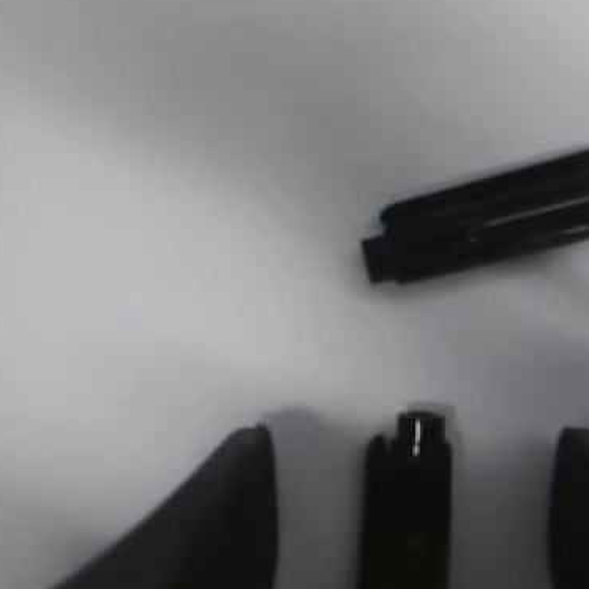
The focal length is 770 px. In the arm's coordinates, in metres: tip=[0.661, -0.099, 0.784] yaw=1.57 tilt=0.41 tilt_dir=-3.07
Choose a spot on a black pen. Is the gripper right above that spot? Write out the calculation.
Black pen: pixel (581, 195)
Where the gripper would land: (409, 482)
Error right in the image: about 0.027 m
Error up in the image: about 0.045 m
Image right, in the arm's axes = (cos(yaw), sin(yaw)) = (cos(1.57), sin(1.57)) = (0.001, 1.000)
Image up, in the arm's axes = (-sin(yaw), cos(yaw)) = (-1.000, 0.001)
Move = error right * image right + error up * image up = 0.027 * (0.001, 1.000) + 0.045 * (-1.000, 0.001) = (-0.045, 0.027) m
New position = tip + move = (0.661, -0.099) + (-0.045, 0.027) = (0.616, -0.072) m
Distance to move = sqrt((-0.045)^2 + 0.027^2) = 0.052 m
Lined up (within 0.02 m)? 0.052 >= 0.02, so no
